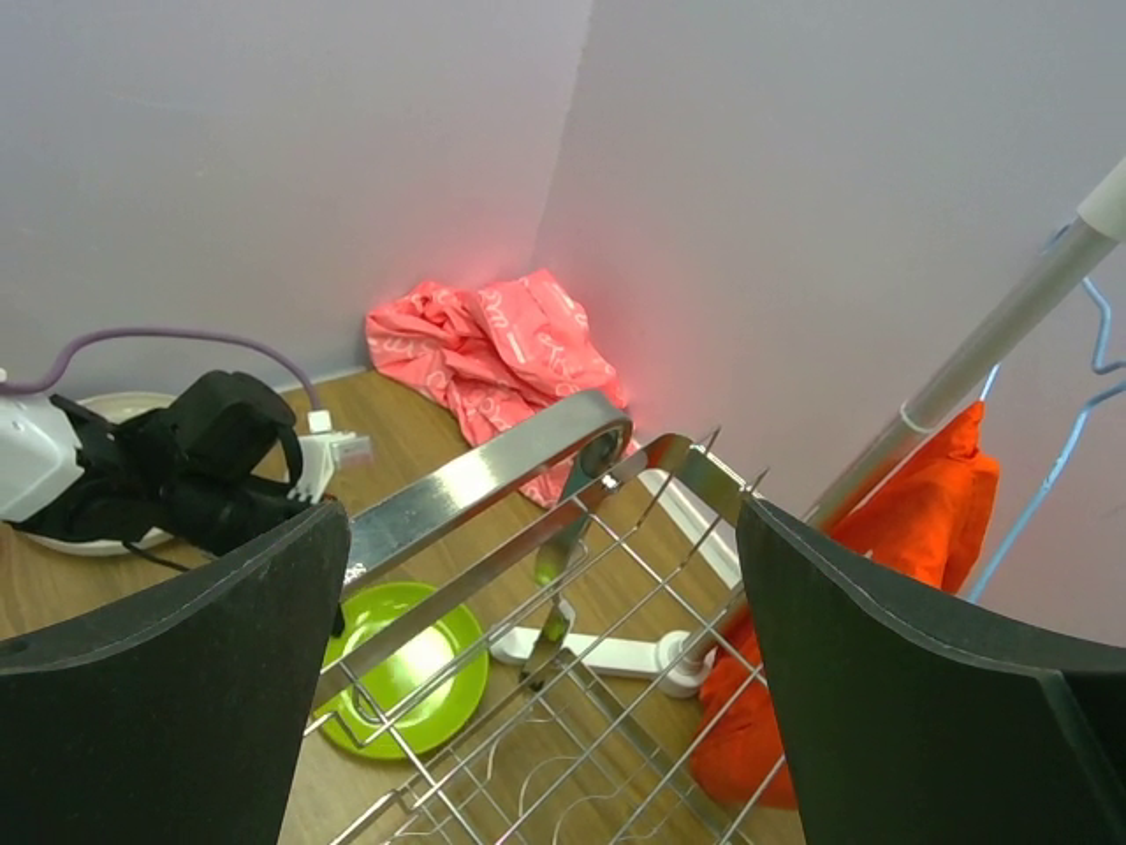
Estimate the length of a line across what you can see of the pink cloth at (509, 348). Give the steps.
Actual size ≈ 24.4 cm
Edge pixels: (393, 378), (587, 328)
Size in pixels = √((587 - 393)² + (378 - 328)²) = 200 px
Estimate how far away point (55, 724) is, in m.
0.065
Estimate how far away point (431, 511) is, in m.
0.231
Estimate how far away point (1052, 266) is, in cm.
31.5
